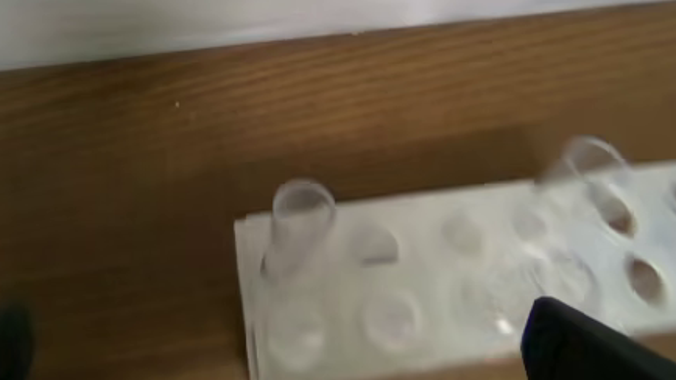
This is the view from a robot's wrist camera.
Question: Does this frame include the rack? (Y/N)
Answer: Y

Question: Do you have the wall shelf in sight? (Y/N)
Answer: N

